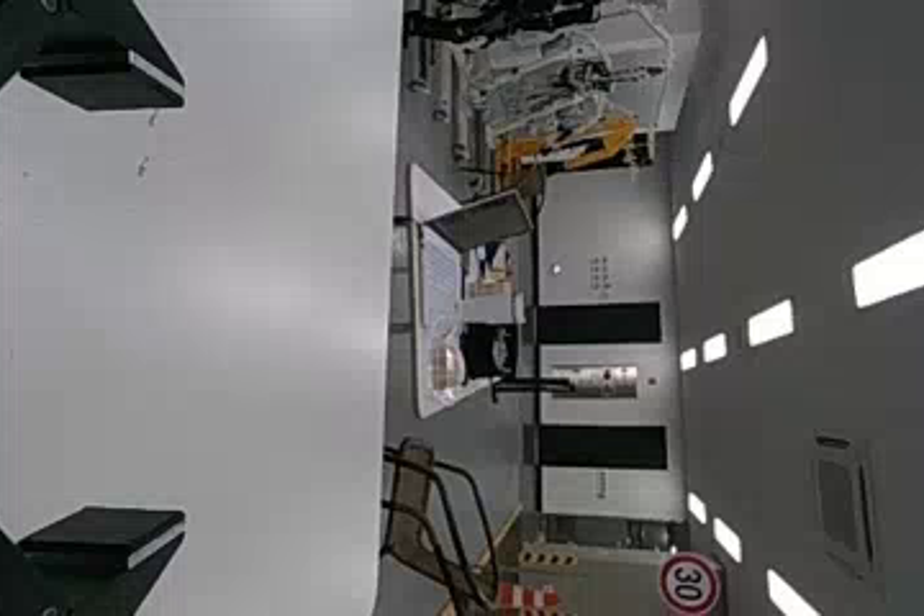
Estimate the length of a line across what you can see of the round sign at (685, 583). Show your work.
Real size ≈ 44.9 cm
Opposite edges: (660, 583), (719, 583)
Size in pixels = 719 - 660 = 59 px
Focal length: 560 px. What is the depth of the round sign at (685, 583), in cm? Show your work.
Depth = focal length · real size / size in pixels = 560 · 44.9 / 59 = 426.2 cm
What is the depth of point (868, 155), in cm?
330.1
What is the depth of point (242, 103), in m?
0.439
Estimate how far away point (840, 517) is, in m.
3.704
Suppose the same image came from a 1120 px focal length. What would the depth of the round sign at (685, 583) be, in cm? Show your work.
Depth = focal length · real size / size in pixels = 1120 · 44.9 / 59 = 852.3 cm
